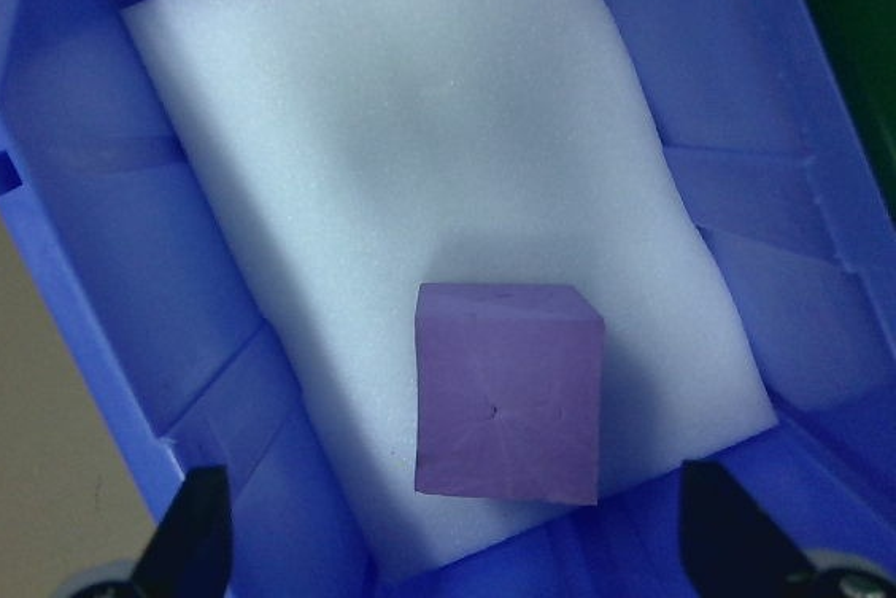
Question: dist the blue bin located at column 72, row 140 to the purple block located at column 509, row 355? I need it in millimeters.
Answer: 148 mm

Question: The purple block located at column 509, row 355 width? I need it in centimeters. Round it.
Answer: 6 cm

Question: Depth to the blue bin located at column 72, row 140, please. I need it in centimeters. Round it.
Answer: 22 cm

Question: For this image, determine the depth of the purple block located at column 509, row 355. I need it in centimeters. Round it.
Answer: 23 cm

